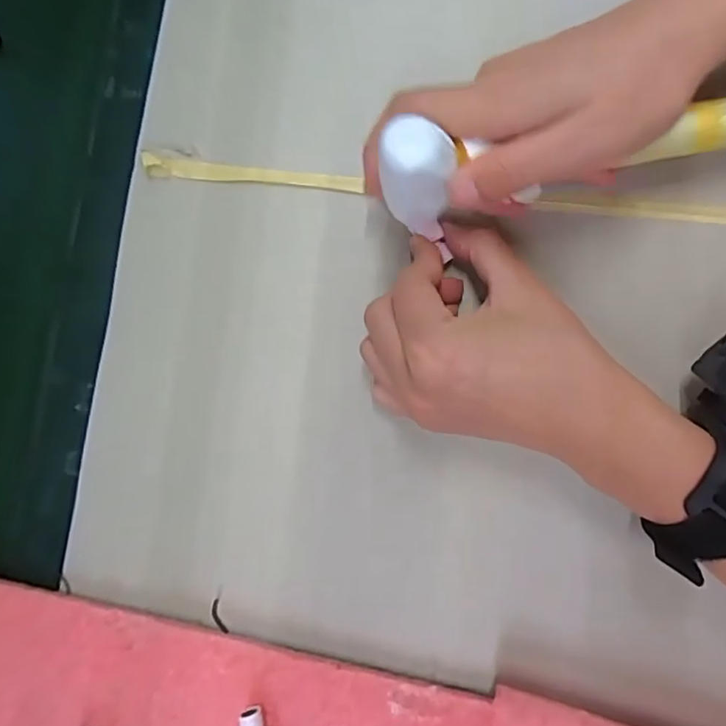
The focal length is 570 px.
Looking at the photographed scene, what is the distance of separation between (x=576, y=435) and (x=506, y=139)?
0.405ft

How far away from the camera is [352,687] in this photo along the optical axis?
26.7 cm

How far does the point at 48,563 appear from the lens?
0.309m

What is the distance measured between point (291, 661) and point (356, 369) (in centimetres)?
13.3

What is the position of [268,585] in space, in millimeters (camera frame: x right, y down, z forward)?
(-41, 103, 290)

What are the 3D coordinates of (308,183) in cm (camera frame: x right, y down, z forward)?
(-2.7, -9.6, 30.0)

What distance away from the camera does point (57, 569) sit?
309 mm

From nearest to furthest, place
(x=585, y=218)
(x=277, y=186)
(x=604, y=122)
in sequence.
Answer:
(x=604, y=122) < (x=585, y=218) < (x=277, y=186)

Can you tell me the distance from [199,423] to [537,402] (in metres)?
0.167

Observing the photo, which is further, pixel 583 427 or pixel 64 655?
pixel 64 655

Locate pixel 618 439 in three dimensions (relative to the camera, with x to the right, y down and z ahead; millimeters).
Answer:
(102, 30, 215)

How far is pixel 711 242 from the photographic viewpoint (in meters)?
0.281

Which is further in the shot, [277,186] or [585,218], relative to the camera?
[277,186]

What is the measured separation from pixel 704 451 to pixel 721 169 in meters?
0.147

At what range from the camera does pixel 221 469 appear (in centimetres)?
29.7

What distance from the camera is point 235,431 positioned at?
29.5 centimetres

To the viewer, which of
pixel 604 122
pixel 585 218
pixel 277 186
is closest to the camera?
pixel 604 122

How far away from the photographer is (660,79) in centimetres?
19.5

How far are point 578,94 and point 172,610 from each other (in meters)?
0.291

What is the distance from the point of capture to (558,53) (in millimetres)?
207

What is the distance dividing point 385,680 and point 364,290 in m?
0.180

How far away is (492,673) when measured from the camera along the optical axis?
26.9 cm

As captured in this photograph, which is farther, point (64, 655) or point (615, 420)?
point (64, 655)
